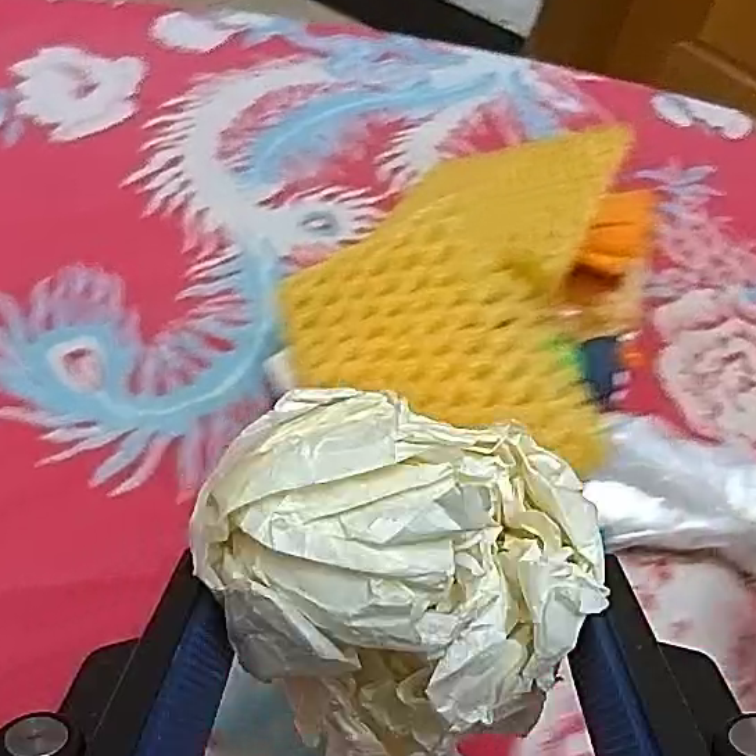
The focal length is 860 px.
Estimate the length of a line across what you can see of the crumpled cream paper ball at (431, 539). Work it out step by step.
Actual span ≈ 4.9 cm
Edges: (268, 680), (540, 446)
Span in the image = √((540 - 268)² + (680 - 446)²) = 359 px
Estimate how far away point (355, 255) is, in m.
0.220
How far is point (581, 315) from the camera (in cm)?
28.1
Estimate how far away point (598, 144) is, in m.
0.268
